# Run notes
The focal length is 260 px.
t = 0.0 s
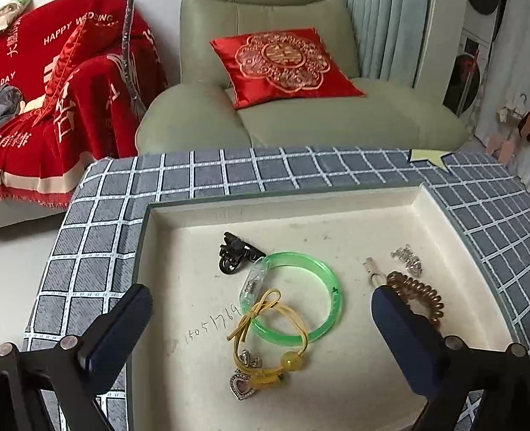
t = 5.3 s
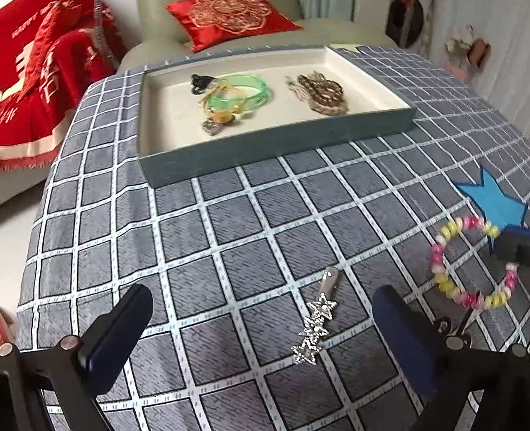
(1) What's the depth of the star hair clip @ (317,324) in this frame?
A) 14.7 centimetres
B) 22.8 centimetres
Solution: A) 14.7 centimetres
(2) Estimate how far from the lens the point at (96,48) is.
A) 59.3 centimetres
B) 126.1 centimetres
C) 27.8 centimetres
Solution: A) 59.3 centimetres
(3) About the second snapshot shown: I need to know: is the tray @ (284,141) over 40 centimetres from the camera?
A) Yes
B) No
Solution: B) No
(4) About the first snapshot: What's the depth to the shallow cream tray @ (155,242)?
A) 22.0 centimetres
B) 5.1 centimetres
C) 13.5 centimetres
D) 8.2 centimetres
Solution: A) 22.0 centimetres
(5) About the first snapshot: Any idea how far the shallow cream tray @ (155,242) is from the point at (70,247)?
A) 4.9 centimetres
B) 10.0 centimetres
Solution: B) 10.0 centimetres
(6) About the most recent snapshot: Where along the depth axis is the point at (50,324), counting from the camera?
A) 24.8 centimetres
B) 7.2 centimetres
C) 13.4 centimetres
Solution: C) 13.4 centimetres
